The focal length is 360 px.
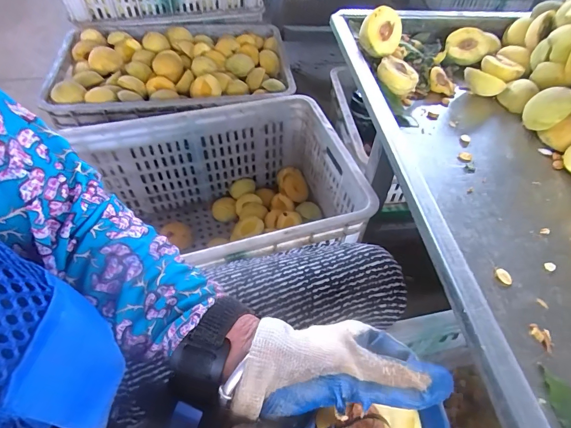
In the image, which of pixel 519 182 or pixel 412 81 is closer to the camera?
pixel 519 182

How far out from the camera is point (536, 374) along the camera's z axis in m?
0.301

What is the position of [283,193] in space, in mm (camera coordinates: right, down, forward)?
(-3, -51, 894)

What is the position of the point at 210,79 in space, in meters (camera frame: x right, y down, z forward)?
(-0.162, -0.293, 0.792)

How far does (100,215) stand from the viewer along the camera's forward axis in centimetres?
26.3

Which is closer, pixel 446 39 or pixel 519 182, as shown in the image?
pixel 519 182

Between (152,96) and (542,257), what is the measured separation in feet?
2.514

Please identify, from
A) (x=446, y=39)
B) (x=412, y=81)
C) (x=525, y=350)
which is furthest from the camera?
(x=446, y=39)

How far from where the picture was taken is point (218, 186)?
35.20 inches

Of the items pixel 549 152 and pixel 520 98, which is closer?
pixel 549 152

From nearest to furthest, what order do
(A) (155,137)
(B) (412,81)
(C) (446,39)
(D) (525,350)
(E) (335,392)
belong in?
(E) (335,392)
(D) (525,350)
(B) (412,81)
(C) (446,39)
(A) (155,137)

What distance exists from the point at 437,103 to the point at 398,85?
76 mm

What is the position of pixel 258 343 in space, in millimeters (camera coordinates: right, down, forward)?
(-17, 80, 224)

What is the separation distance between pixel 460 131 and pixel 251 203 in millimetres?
504

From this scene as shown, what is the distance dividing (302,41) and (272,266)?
3.967 ft

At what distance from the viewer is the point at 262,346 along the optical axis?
223 mm

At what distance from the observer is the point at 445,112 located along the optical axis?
21.69 inches

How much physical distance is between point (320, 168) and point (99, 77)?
1.782 ft

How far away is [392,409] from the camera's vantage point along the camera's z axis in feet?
0.718

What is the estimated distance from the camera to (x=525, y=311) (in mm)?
341

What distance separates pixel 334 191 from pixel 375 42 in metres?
0.282

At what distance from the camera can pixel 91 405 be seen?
19.0 cm

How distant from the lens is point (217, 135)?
78.0cm
